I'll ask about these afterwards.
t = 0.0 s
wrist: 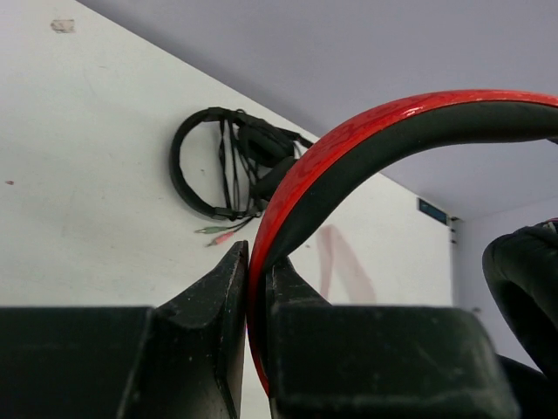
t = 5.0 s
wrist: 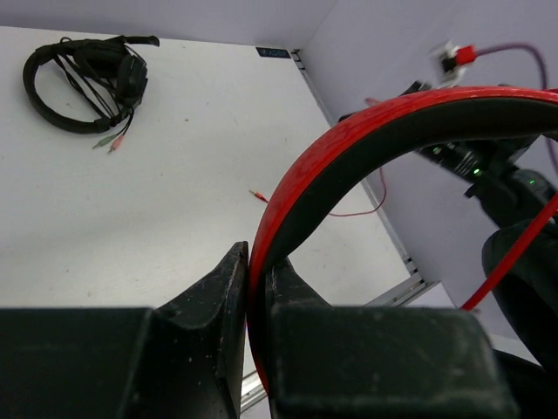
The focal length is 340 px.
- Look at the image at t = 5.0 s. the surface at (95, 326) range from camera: 0.033 m
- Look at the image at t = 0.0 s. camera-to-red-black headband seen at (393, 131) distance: 0.102 m
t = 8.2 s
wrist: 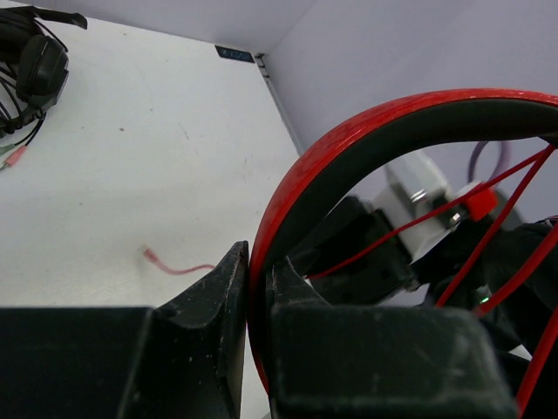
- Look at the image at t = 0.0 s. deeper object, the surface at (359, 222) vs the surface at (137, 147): the surface at (359, 222)
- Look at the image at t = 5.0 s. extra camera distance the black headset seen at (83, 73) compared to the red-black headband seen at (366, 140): 0.497 m
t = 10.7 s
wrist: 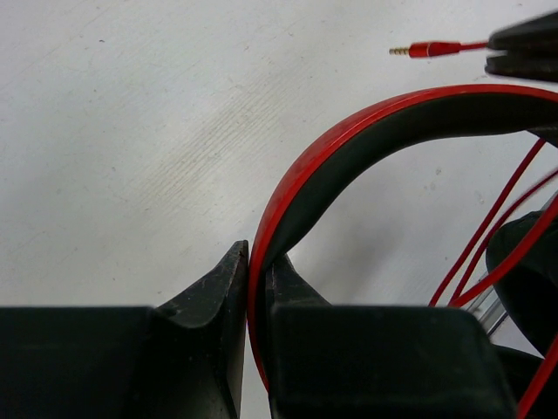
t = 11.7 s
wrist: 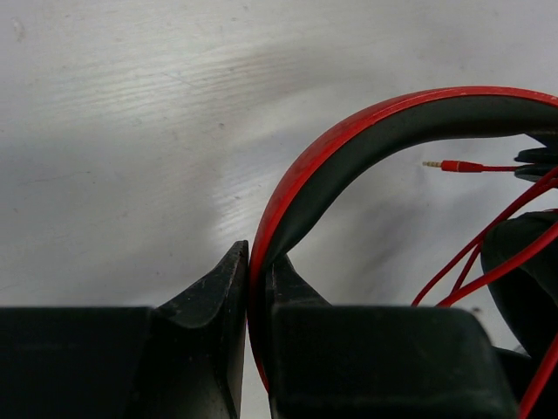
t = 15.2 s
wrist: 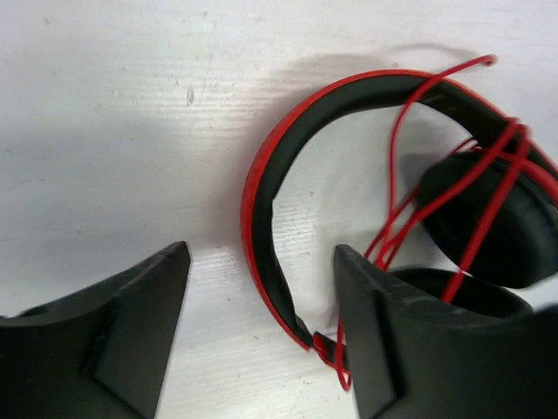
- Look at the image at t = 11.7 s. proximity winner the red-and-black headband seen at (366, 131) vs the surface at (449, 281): the red-and-black headband seen at (366, 131)
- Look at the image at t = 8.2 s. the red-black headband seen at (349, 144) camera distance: 0.102 m
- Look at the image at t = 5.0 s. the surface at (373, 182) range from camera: 0.920 m
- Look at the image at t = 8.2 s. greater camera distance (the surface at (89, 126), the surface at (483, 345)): the surface at (89, 126)
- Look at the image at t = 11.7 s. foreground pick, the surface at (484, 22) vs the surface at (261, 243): the surface at (261, 243)
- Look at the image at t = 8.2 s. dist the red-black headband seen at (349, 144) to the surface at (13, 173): 0.462 m
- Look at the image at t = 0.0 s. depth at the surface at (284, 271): 0.106 m
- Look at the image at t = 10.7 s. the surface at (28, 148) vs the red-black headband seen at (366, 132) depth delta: 0.137 m
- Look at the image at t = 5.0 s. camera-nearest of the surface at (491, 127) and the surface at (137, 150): the surface at (491, 127)
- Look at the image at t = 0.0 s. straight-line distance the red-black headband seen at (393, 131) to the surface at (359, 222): 0.559 m
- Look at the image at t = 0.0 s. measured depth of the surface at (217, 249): 0.480 m
